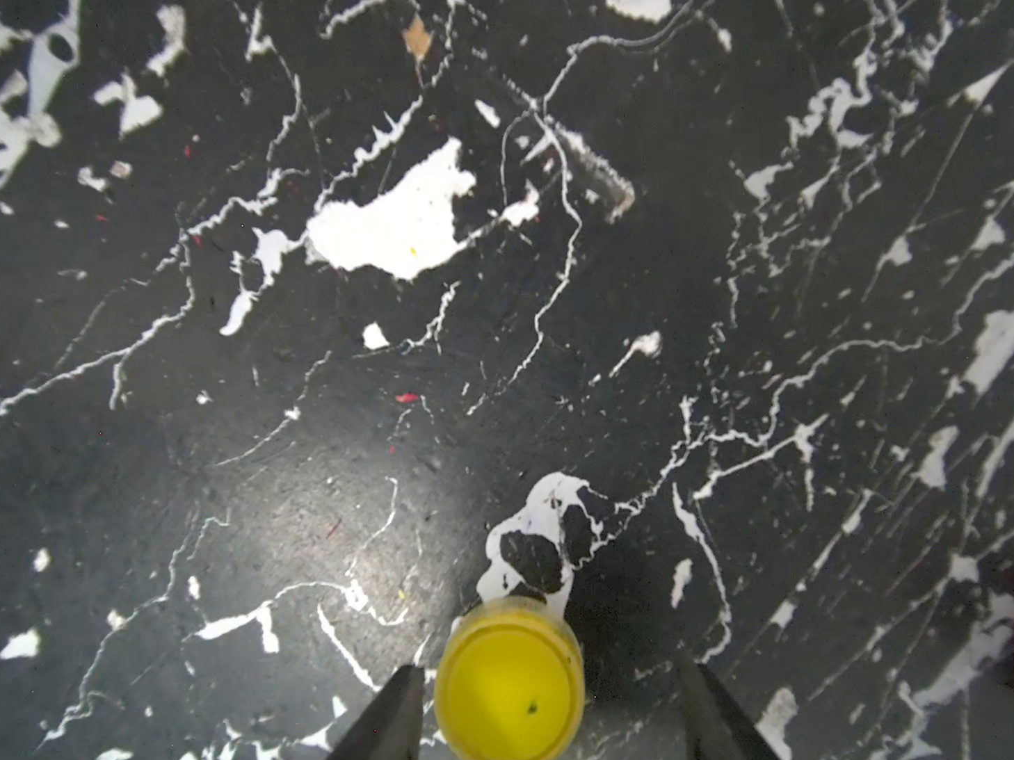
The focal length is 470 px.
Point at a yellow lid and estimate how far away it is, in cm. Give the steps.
Location: (511, 667)
Edges: (435, 686), (583, 686)
Size in the image = 583 - 435 = 148 px
True size ≈ 2.8 cm
Depth = focal length × true size / size in the image = 470 × 2.8 / 148 = 8.9 cm
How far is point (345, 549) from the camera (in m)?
0.111
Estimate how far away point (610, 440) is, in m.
0.109
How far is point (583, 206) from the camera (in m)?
0.108
